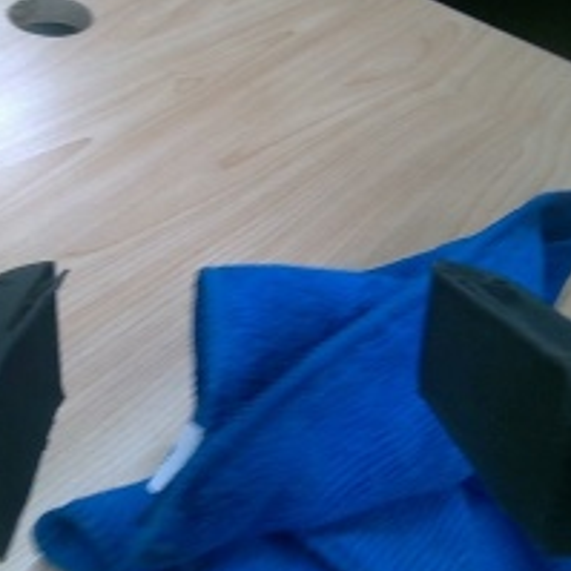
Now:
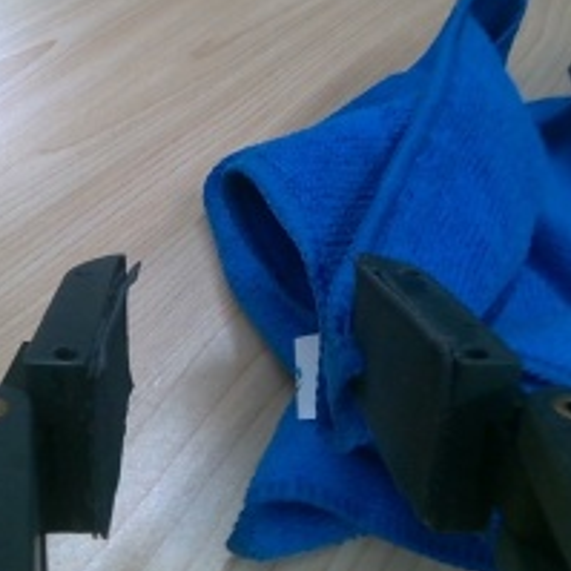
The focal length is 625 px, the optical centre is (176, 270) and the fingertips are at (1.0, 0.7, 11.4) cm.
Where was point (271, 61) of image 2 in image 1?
[295, 176]
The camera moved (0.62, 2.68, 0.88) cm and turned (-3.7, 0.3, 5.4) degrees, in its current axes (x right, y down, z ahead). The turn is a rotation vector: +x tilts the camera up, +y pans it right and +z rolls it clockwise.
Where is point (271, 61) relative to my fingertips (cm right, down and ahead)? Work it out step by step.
In image 1: (295, 176)
Lens distortion: small
Corrected for the turn = (295, 176) rotated by (3.7, -0.3, -5.4) degrees = (282, 124)
Shift in y = 124 − 61 = 63 px
Pixels from centre = 124 − 270 = -146 px
Depth = (focal length × move down − pixels from centre × move ahead) ÷ shift = (625 × 2.68 − (-146) × 0.88) ÷ 63 = (1675 − (-128.48)) ÷ 63 = 1803.48 ÷ 63 = 28.6 cm
Right of the camera = (x − centre x) × depth ÷ focal length = (271 − 176) × 28.6 ÷ 625 = 4.3 cm
Down from the camera = (y − centre y) × depth ÷ focal length = (61 − 270) × 28.6 ÷ 625 = -9.6 cm
From the fingertips = (right, down, depth) − fingertips = (4.3, -9.6, 28.6) − (1.0, 0.7, 11.4) = (3.3, -10.3, 17.2) cm
Between the fingers? no
